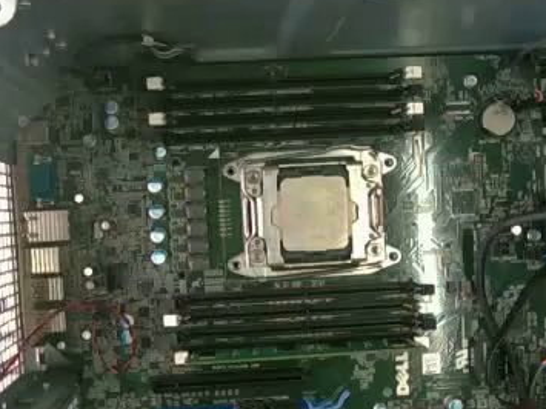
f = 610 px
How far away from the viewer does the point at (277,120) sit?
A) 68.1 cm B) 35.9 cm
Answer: B)
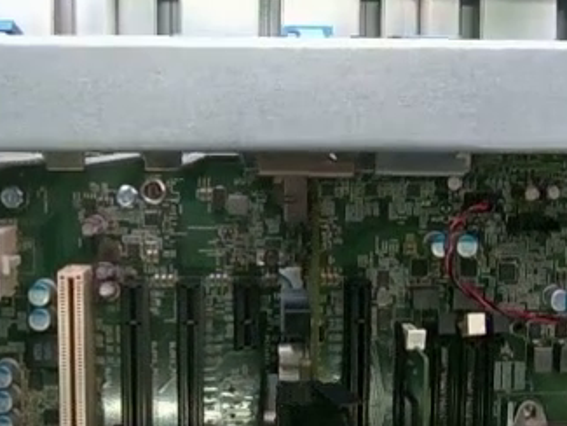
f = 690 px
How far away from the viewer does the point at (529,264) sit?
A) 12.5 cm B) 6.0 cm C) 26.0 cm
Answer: C)
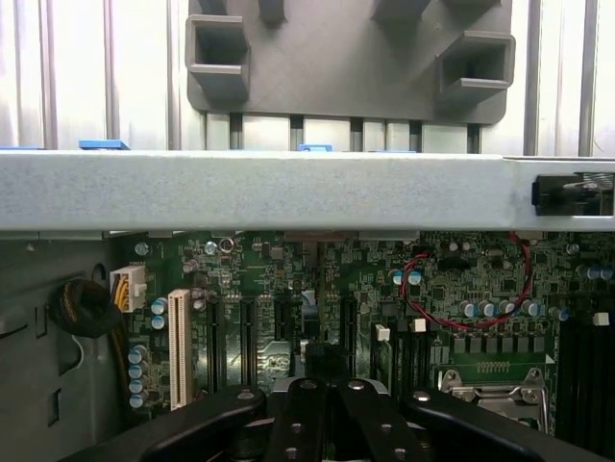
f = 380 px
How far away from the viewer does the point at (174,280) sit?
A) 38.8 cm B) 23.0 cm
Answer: B)
